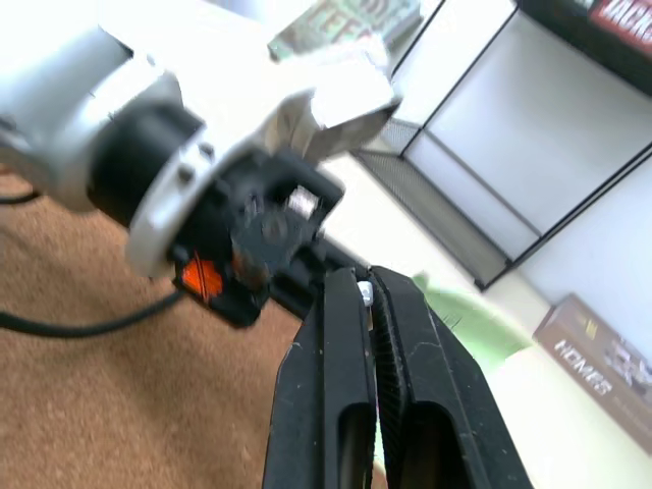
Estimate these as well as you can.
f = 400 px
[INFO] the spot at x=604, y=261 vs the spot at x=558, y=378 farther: spot at x=604, y=261
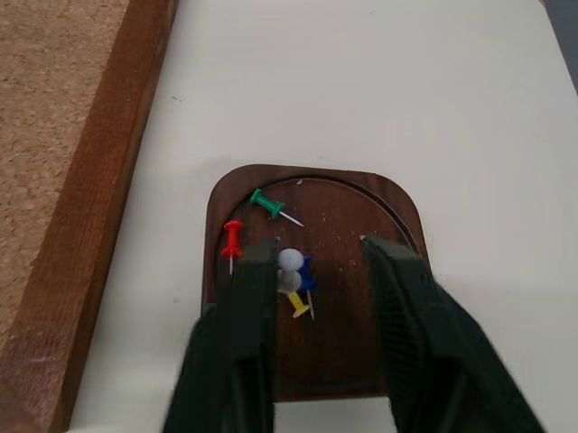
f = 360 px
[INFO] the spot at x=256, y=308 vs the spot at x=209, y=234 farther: spot at x=209, y=234
